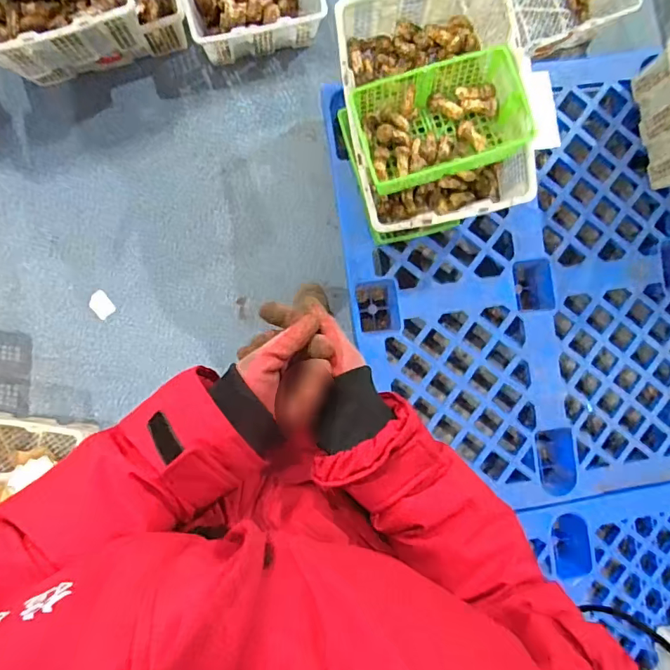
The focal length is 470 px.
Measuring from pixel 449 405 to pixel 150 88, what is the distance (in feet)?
3.89

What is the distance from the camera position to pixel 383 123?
1018mm

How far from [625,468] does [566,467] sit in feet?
0.55

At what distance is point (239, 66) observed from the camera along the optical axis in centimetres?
132.1

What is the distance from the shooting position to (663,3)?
4.671ft

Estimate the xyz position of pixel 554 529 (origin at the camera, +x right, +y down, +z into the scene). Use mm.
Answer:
(613, 544, 1316)

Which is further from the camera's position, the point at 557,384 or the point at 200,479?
the point at 557,384

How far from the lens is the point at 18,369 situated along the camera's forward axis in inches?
51.13

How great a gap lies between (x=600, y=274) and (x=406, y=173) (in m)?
0.64

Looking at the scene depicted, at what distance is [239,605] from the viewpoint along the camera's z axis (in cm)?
17.3

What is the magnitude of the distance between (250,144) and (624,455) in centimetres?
134.1

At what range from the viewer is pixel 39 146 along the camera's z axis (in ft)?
4.21

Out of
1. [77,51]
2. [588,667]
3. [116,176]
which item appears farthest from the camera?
[116,176]

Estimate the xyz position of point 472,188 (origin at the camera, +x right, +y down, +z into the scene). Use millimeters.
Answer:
(315, -336, 1081)

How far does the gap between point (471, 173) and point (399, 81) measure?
262 mm

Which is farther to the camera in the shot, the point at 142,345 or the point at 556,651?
the point at 142,345

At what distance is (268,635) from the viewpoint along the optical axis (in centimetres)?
18.1

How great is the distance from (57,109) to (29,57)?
10.26 inches

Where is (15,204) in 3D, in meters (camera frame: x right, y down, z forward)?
(-0.869, -0.357, 1.284)

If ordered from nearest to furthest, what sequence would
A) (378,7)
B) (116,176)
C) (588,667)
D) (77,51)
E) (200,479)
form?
(588,667) → (200,479) → (378,7) → (77,51) → (116,176)

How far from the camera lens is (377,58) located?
1.08m

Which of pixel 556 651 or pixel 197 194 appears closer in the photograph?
pixel 556 651

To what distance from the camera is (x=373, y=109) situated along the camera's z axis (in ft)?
3.32
